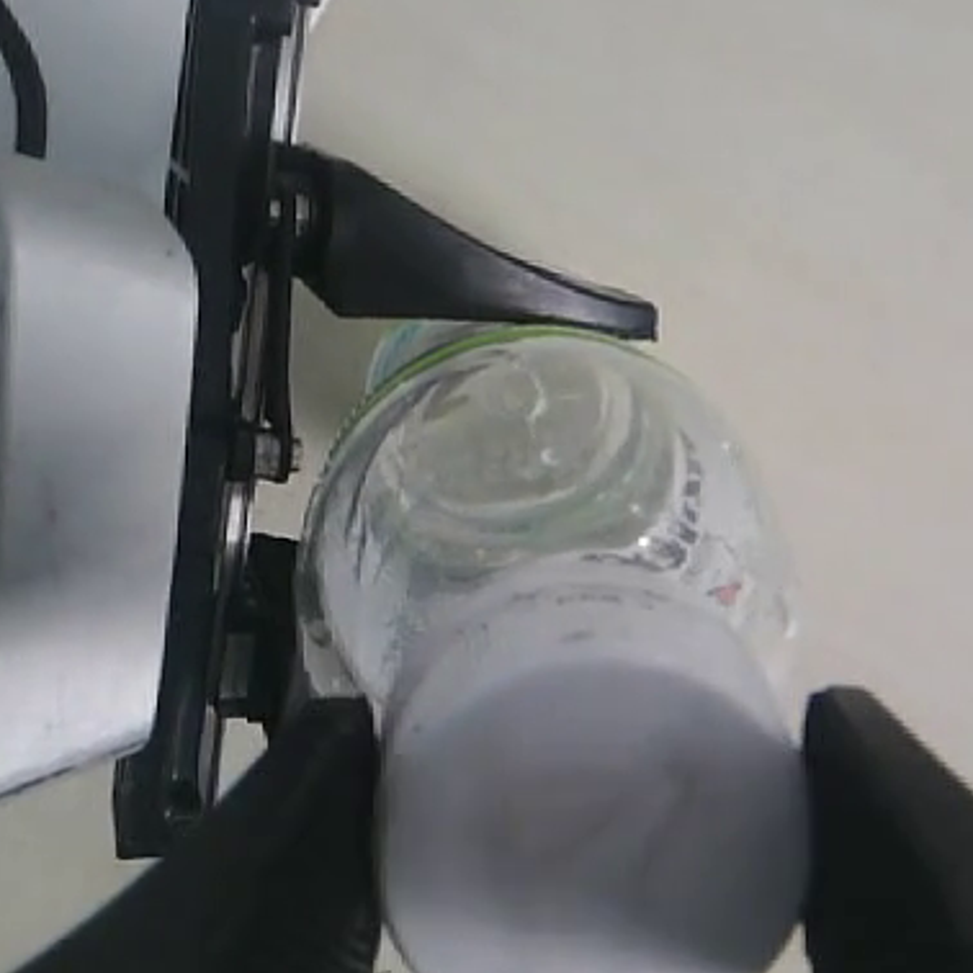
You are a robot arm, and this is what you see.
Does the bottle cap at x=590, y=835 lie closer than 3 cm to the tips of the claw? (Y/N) Y
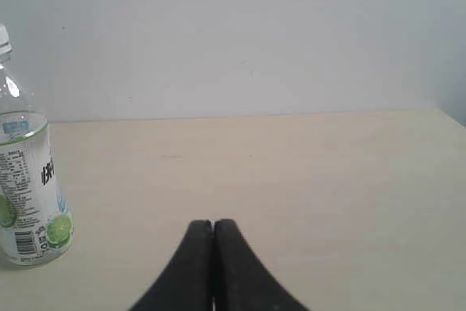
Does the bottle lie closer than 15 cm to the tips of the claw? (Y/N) N
